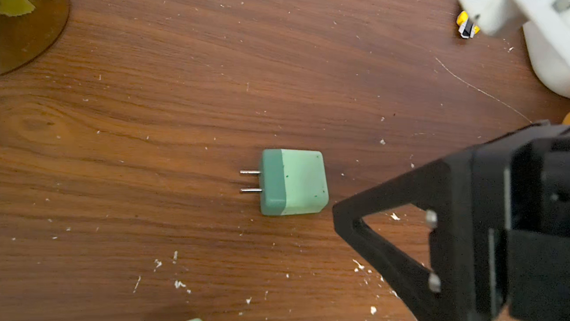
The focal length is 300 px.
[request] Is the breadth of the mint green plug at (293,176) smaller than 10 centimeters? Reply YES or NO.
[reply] YES
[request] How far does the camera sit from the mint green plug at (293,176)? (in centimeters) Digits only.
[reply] 21.0
